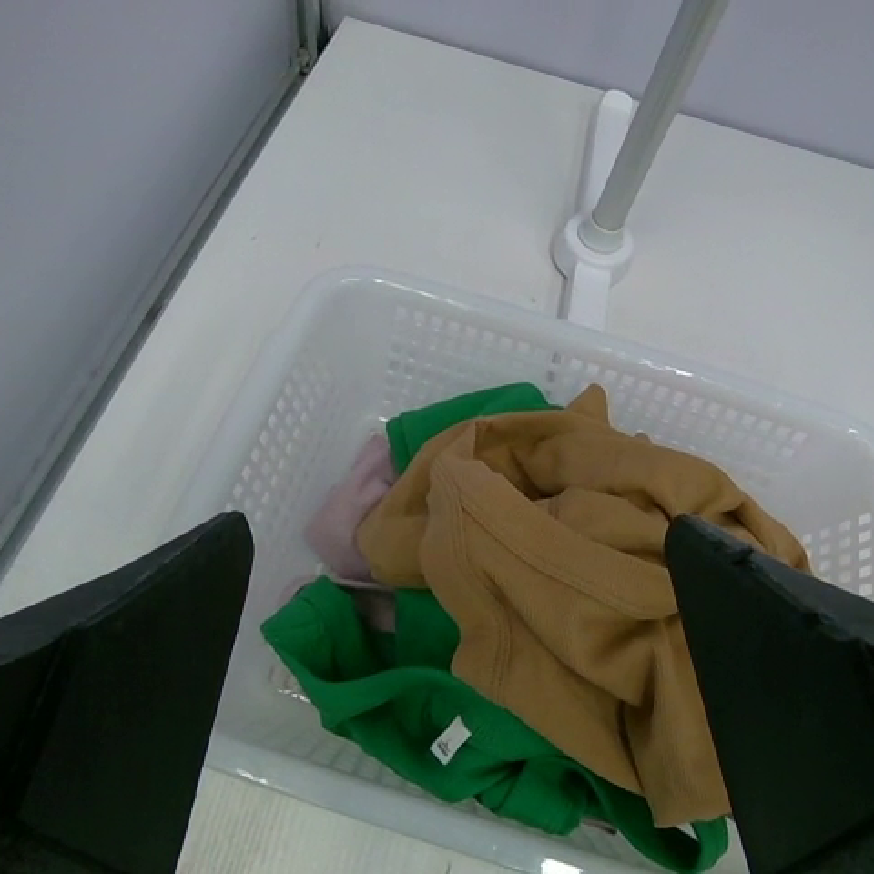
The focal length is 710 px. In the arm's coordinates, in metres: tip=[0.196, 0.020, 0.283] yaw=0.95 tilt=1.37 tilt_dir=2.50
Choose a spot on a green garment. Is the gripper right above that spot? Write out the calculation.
Green garment: pixel (417, 701)
Spot straight below the gripper: (414, 690)
Gap right in the picture ~ 0.002 m
Gap up in the picture ~ -0.003 m
Picture right, in the arm's axes = (cos(yaw), sin(yaw)) = (cos(0.95), sin(0.95)) = (0.582, 0.813)
Picture up, in the arm's axes = (-sin(yaw), cos(yaw)) = (-0.813, 0.582)
Move = gap right * picture right + gap up * picture up = 0.002 * (0.582, 0.813) + (-0.003) * (-0.813, 0.582) = (0.004, 0.000) m
Goal = tip + move = (0.196, 0.020) + (0.004, 0.000) = (0.200, 0.020) m
Distance to move = sqrt(0.004**2 + 0.000**2) = 0.004 m
Lined up (within 0.02 m)? 0.004 < 0.02, so yes
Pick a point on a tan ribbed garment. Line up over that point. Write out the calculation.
Tan ribbed garment: pixel (581, 565)
Spot straight below the gripper: (414, 690)
Gap right in the picture ~ 0.062 m
Gap up in the picture ~ 0.041 m
Picture right, in the arm's axes = (cos(yaw), sin(yaw)) = (cos(0.95), sin(0.95)) = (0.582, 0.813)
Picture up, in the arm's axes = (-sin(yaw), cos(yaw)) = (-0.813, 0.582)
Move = gap right * picture right + gap up * picture up = 0.062 * (0.582, 0.813) + 0.041 * (-0.813, 0.582) = (0.003, 0.074) m
Goal = tip + move = (0.196, 0.020) + (0.003, 0.074) = (0.199, 0.094) m
Distance to move = sqrt(0.003**2 + 0.074**2) = 0.074 m
Already lined up (within 0.02 m)? 0.074 >= 0.02, so no
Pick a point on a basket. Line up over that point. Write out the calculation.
Basket: pixel (483, 306)
Spot straight below the gripper: (414, 690)
Gap right in the picture ~ 0.028 m
Gap up in the picture ~ 0.205 m
Picture right, in the arm's axes = (cos(yaw), sin(yaw)) = (cos(0.95), sin(0.95)) = (0.582, 0.813)
Picture up, in the arm's axes = (-sin(yaw), cos(yaw)) = (-0.813, 0.582)
Move = gap right * picture right + gap up * picture up = 0.028 * (0.582, 0.813) + 0.205 * (-0.813, 0.582) = (-0.150, 0.142) m
Goal = tip + move = (0.196, 0.020) + (-0.150, 0.142) = (0.046, 0.162) m
Distance to move = sqrt((-0.150)**2 + 0.142**2) = 0.207 m
Already lined up (within 0.02 m)? 0.207 >= 0.02, so no
